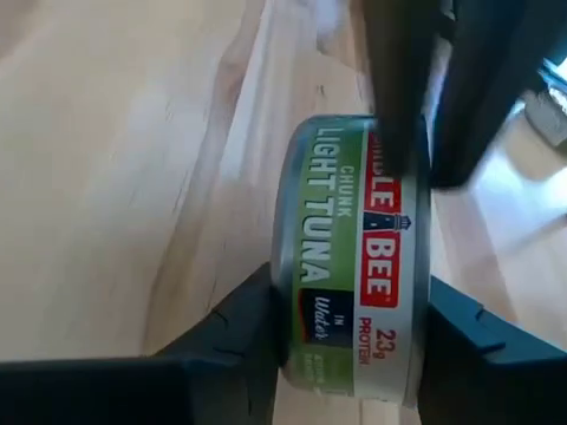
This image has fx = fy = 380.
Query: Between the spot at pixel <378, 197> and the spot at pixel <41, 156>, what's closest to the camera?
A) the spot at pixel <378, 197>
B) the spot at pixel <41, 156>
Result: A) the spot at pixel <378, 197>
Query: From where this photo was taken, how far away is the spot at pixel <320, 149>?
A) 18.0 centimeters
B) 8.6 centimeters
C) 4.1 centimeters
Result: B) 8.6 centimeters
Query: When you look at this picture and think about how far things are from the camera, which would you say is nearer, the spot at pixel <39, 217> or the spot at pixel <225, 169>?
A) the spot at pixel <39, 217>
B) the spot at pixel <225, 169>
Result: A) the spot at pixel <39, 217>
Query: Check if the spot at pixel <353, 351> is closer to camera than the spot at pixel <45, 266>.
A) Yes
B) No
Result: A) Yes
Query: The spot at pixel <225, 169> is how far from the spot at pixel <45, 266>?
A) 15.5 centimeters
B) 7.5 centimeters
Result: B) 7.5 centimeters
